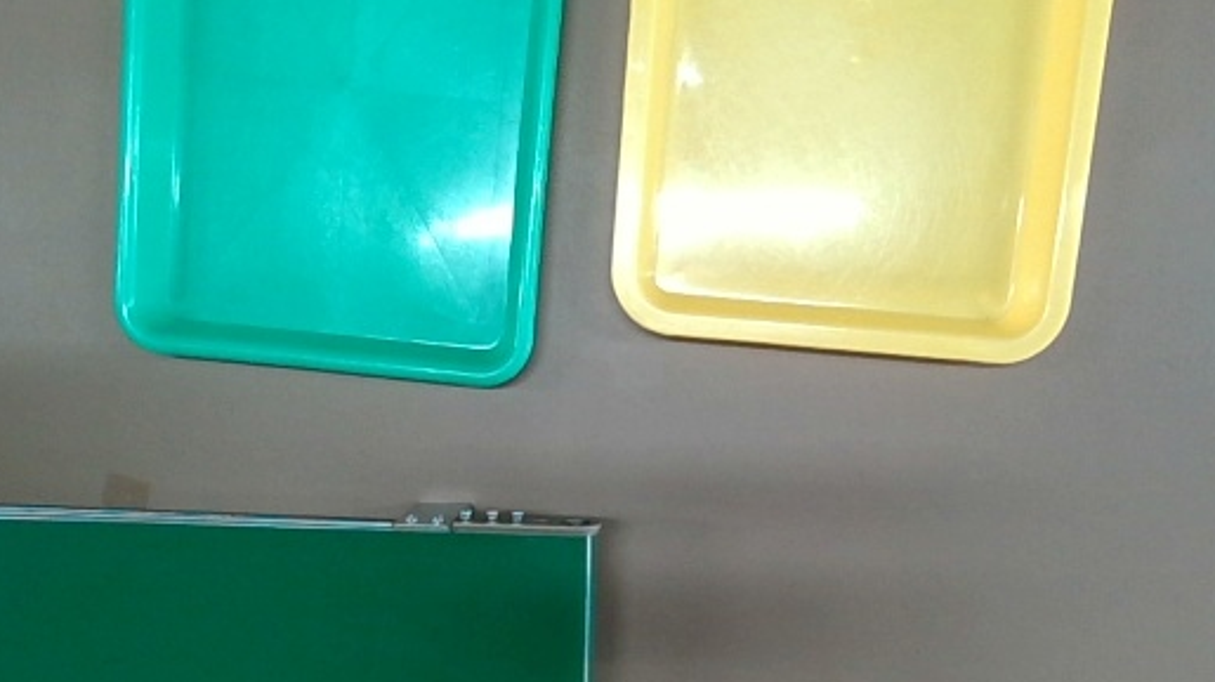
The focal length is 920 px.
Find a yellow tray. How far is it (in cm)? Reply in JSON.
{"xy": [1076, 105], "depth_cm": 51.6}
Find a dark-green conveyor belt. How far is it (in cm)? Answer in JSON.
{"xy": [225, 650], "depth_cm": 51.8}
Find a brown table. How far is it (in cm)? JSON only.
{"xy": [1197, 576], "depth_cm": 56.5}
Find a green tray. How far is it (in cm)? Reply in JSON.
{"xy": [168, 105], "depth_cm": 54.4}
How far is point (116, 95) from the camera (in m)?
0.552
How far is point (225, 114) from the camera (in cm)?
55.0
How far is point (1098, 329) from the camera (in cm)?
54.8
